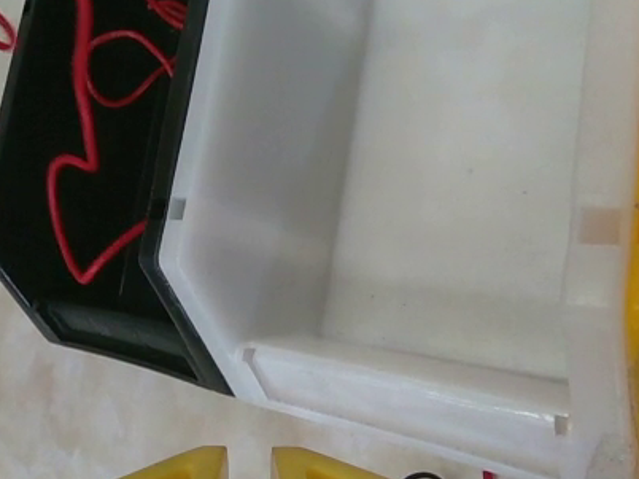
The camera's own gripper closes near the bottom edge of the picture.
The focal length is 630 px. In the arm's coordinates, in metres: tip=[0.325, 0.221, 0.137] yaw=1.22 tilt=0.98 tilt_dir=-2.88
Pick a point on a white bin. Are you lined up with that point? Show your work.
White bin: at (453, 91)
Where the gripper would land if lowered straight down: (477, 456)
Error right in the picture ≈ -0.006 m
Error up in the picture ≈ 0.121 m
Picture right, in the arm's axes = (cos(yaw), sin(yaw)) = (cos(1.22), sin(1.22)) = (0.344, 0.939)
Picture up, in the arm's axes = (-sin(yaw), cos(yaw)) = (-0.939, 0.344)
Move = error right × picture right + error up × picture up = -0.006 × (0.344, 0.939) + 0.121 × (-0.939, 0.344) = (-0.116, 0.036) m
Target = tip + move = (0.325, 0.221) + (-0.116, 0.036) = (0.209, 0.257) m
Length of the move = √((-0.116)² + 0.036²) = 0.121 m
Lined up (within 0.02 m)? 0.121 ≥ 0.02, so no
